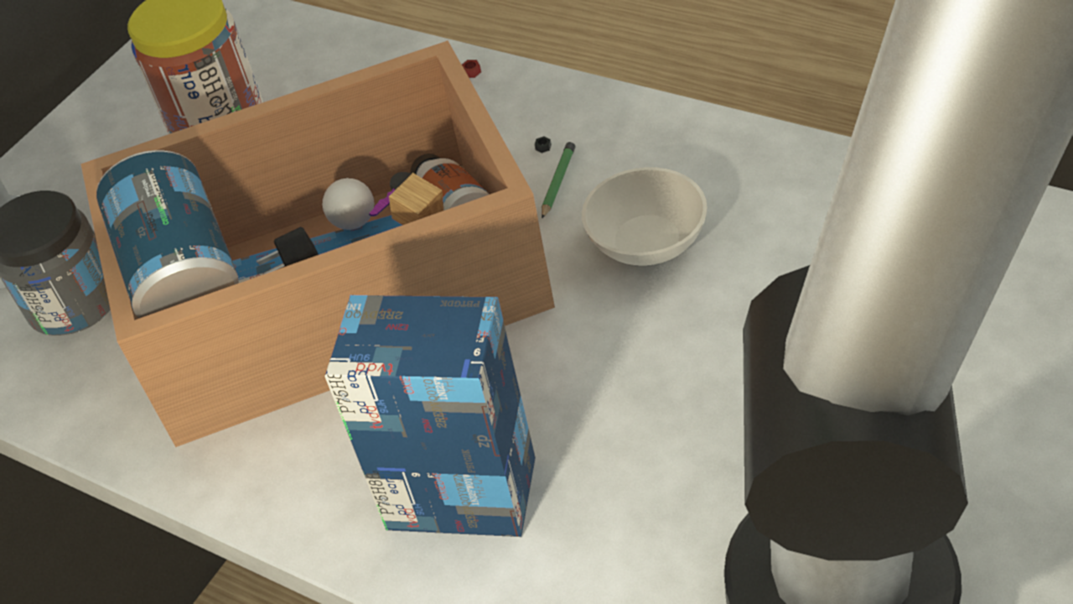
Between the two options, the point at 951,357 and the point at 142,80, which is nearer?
the point at 951,357

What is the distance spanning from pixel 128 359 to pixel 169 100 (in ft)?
0.96

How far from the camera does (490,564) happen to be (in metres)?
0.92

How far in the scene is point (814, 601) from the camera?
2.622 feet

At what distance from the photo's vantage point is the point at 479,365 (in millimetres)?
811

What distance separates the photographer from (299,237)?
3.387 ft

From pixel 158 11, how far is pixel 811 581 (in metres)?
0.71

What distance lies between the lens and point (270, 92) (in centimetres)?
129.1

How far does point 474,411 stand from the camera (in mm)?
828

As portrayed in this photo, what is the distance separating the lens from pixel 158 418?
3.418 ft

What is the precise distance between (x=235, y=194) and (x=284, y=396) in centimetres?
19.1

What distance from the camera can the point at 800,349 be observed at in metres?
0.67

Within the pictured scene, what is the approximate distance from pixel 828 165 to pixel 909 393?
0.51 m

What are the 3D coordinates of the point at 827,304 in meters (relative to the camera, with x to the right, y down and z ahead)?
(0.133, 0.001, 0.633)

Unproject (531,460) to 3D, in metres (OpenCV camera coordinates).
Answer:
(-0.004, 0.109, 0.953)

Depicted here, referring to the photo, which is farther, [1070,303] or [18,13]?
[18,13]

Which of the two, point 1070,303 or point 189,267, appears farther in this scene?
point 1070,303
